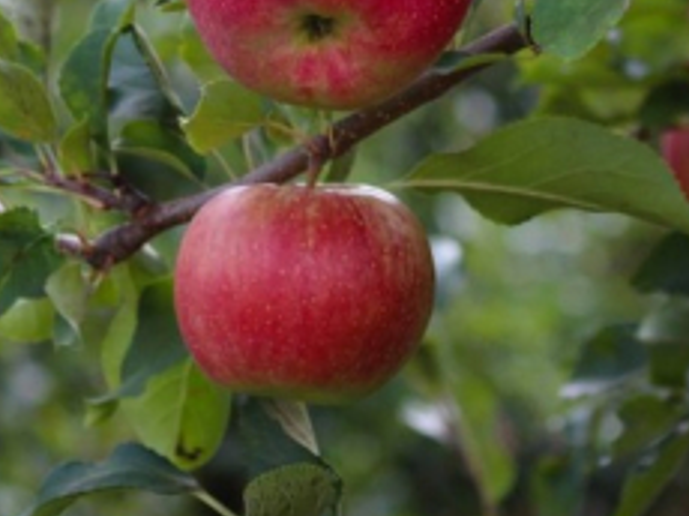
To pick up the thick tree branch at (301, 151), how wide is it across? Somewhere near 0.007 metres.
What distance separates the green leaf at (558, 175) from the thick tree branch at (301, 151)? Around 0.069 metres, point to point.
